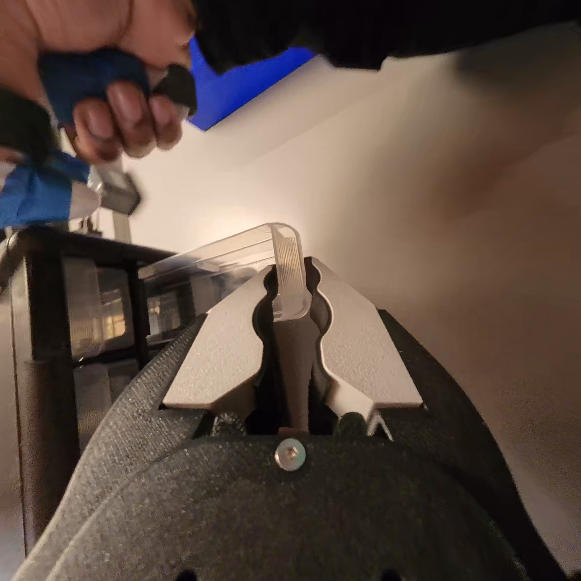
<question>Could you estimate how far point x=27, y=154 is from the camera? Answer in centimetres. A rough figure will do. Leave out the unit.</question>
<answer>11</answer>
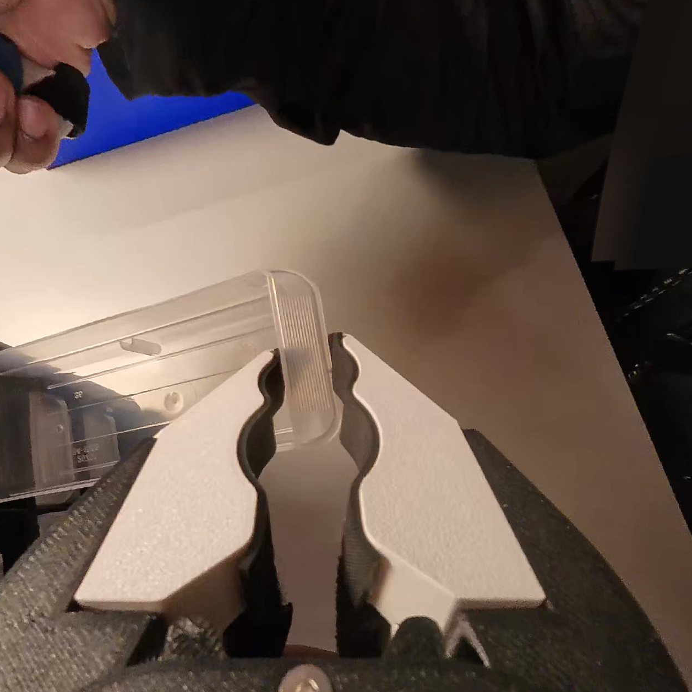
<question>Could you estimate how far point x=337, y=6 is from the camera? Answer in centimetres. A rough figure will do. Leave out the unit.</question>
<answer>22</answer>
